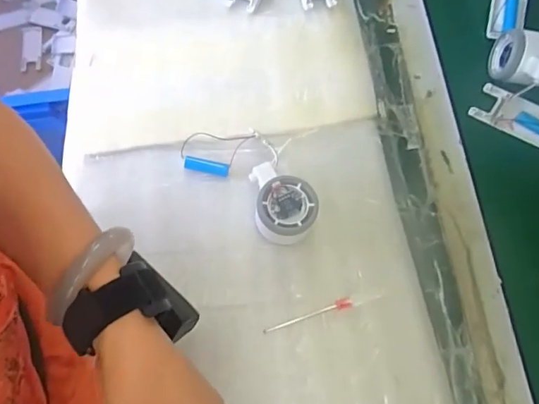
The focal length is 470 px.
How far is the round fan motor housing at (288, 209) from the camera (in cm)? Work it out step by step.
Opposite edges: (269, 163), (270, 242)
Actual size ≈ 8.0 cm
Size in pixels = √((270 - 269)² + (242 - 163)²) = 79 px
Depth = focal length · actual size / size in pixels = 470 · 8.0 / 79 = 47.6 cm
